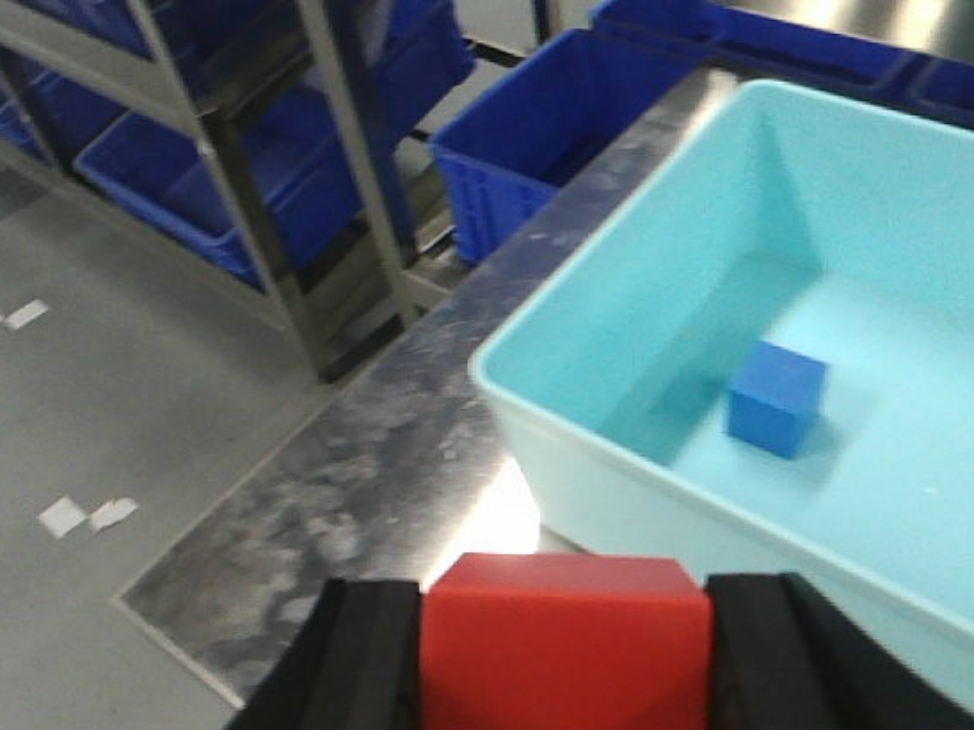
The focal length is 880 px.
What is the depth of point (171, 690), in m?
1.122
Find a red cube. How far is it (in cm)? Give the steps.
Location: (566, 661)
Edge pixels: (421, 702), (704, 705)
Apparent size = sqrt((704 - 421)^2 + (705 - 702)^2) = 283 px
Real size ≈ 3.2 cm
Distance from the camera = focal length * real size / apparent size = 880 * 3.2 / 283 = 10.0 cm
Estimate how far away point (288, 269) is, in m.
1.265
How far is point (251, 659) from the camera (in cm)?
34.4
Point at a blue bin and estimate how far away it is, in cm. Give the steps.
Location: (557, 111)
Edge pixels: (451, 204), (631, 42)
Apparent size = sqrt((631 - 451)^2 + (204 - 42)^2) = 242 px
Real size ≈ 30.4 cm
Distance from the camera = focal length * real size / apparent size = 880 * 30.4 / 242 = 110.5 cm
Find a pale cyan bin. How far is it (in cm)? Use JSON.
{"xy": [941, 261], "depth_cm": 42.0}
